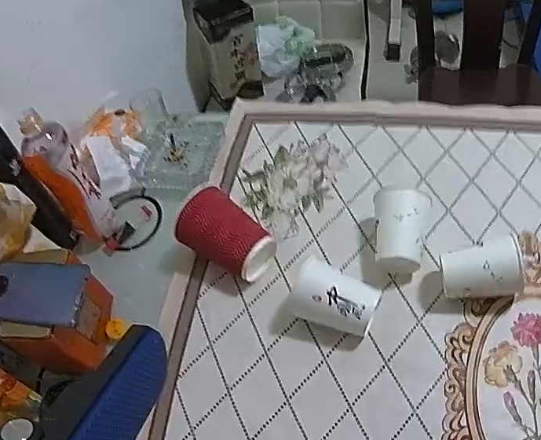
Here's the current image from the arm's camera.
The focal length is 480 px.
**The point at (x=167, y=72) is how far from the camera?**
108.5 centimeters

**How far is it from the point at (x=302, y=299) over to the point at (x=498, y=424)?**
25.0 centimeters

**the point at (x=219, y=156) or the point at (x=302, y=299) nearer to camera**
the point at (x=302, y=299)

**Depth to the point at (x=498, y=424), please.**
43.2 centimeters

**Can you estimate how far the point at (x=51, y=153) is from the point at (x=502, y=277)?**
54.7 centimeters

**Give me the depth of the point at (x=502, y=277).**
47.2 centimeters

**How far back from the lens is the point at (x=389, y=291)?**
55.3 centimeters

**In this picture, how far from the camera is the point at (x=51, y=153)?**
55.4 centimeters

